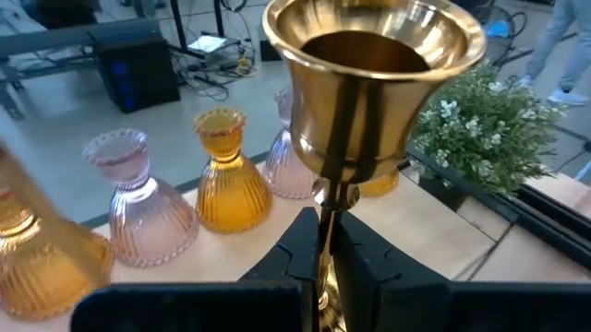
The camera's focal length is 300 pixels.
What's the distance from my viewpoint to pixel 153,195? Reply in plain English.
The distance from the camera to pixel 153,195 is 22.5 cm.
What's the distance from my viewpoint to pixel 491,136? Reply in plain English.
The distance from the camera to pixel 491,136 is 32.4 cm.
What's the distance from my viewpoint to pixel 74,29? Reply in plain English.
The distance from the camera to pixel 74,29 is 198.3 cm.
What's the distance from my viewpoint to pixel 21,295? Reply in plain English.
The distance from the camera to pixel 21,295 is 18.5 cm.
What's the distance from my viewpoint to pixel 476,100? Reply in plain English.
The distance from the camera to pixel 476,100 is 34.1 cm.
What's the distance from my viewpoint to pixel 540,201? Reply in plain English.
The distance from the camera to pixel 540,201 is 44.9 cm.
